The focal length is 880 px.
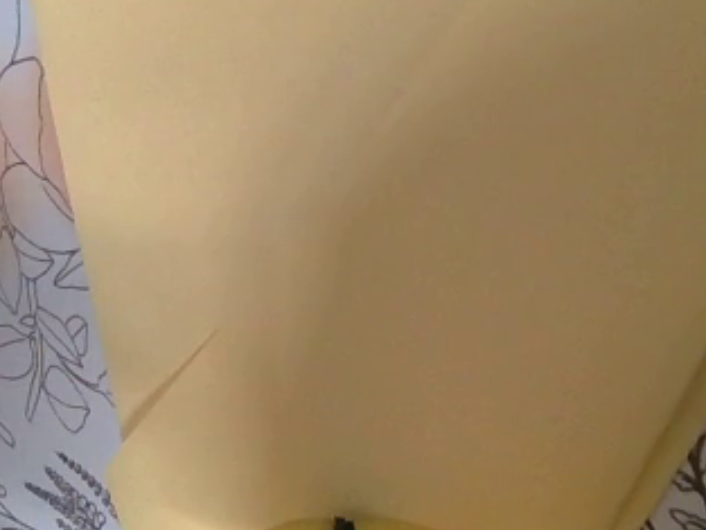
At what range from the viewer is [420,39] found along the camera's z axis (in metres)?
0.07

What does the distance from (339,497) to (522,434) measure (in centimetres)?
2.4

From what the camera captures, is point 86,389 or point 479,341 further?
point 86,389

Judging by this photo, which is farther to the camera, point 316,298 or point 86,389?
point 86,389

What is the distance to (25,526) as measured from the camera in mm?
139

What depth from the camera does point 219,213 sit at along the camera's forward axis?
8.8 centimetres

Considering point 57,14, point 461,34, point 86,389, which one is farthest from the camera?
point 86,389

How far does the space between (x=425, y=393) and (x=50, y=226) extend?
53mm

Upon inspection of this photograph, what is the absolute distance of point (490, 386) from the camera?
0.250 ft

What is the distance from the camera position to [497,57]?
6.5 centimetres

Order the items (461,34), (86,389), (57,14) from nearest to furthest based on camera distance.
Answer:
1. (461,34)
2. (57,14)
3. (86,389)

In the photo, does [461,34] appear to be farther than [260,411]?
No

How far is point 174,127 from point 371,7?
0.087 feet

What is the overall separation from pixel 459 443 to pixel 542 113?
0.03 m

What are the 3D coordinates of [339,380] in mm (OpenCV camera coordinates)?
(-1, 11, 86)

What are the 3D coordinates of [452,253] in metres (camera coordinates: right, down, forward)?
(0.008, -0.001, 0.074)

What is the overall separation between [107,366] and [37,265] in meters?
0.02

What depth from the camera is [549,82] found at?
64 mm

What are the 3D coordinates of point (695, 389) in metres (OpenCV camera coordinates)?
(0.026, 0.009, 0.066)

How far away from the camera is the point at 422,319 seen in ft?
0.26

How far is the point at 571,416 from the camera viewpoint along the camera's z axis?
0.238ft

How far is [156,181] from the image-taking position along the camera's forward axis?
91mm
